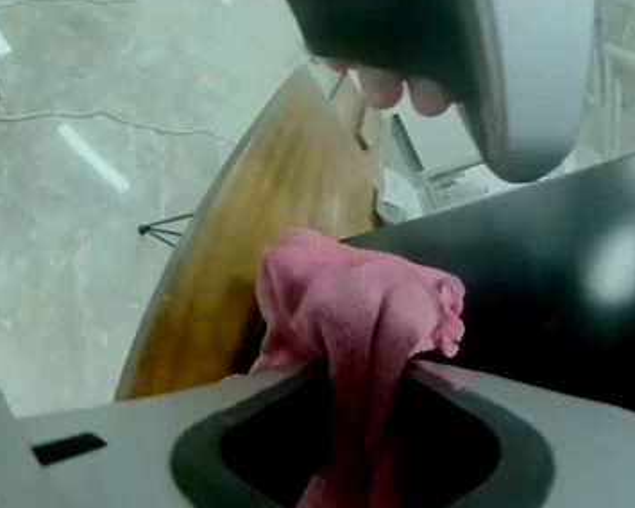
Query: Say the depth of the pink cloth at pixel 355,367. Give it in cm.
Result: 9.6 centimeters or so.
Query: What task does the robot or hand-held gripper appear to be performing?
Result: It appears to be holding a piece of pink fabric, possibly to wipe or move it.
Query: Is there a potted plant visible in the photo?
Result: No, there is no potted plant visible in the photo.
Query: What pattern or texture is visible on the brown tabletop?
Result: A wood grain pattern
Query: Nearer to camera: pixel 399,126, or pixel 174,143?
Result: Pixel 174,143 is nearer.
Query: Please identify which of pixel 387,328 and pixel 503,70 is nearest the camera.
Result: That would be pixel 503,70.
